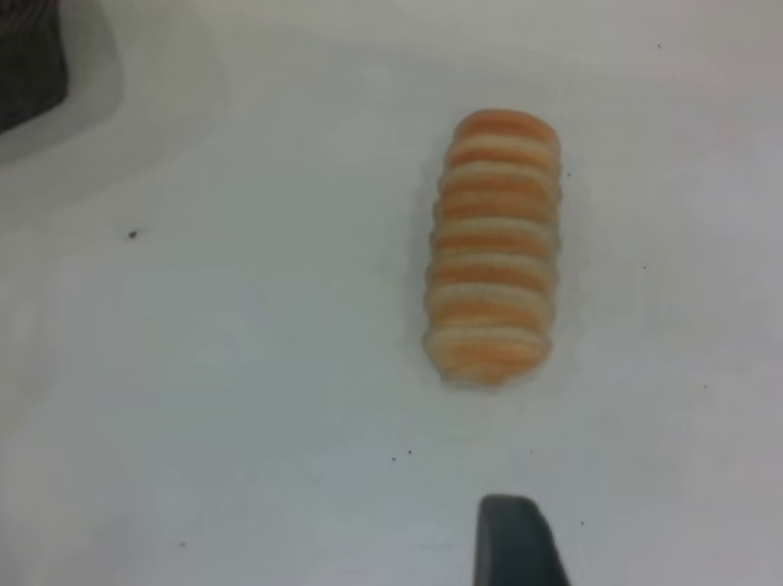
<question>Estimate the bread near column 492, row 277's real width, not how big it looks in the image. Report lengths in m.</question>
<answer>~0.061 metres</answer>
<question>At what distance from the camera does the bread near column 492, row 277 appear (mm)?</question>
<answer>~416 millimetres</answer>
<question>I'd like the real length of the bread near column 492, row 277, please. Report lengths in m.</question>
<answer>~0.142 metres</answer>
